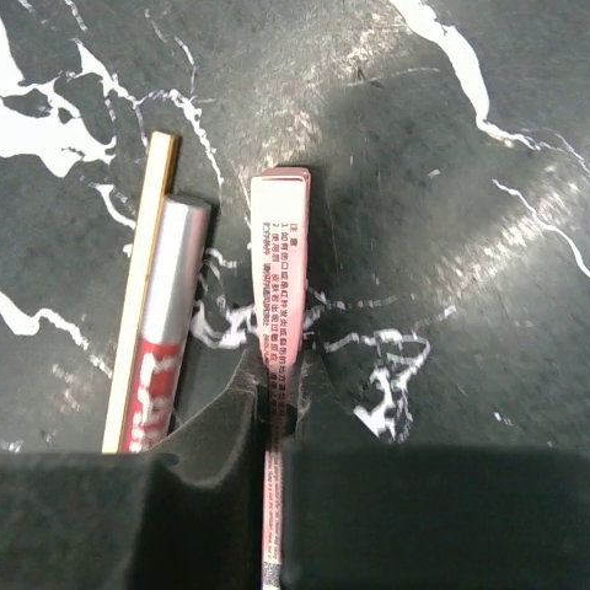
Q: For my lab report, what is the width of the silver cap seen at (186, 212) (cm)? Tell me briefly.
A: The silver cap seen at (186, 212) measures 1.3 cm across.
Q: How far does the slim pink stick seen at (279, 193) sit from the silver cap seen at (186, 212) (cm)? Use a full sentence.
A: In the real scene, the silver cap seen at (186, 212) and the slim pink stick seen at (279, 193) are separated by 3.5 cm, point to point.
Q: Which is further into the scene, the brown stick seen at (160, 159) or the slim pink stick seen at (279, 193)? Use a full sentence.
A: Comparing the brown stick seen at (160, 159) with the slim pink stick seen at (279, 193), the object at greater depth is the brown stick.
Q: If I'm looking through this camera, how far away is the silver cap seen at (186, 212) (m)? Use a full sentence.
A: The estimated depth of the silver cap seen at (186, 212) from the camera is 0.142 m.
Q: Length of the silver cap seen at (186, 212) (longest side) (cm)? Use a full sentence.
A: The overall length of the silver cap seen at (186, 212) works out to 4.1 cm.
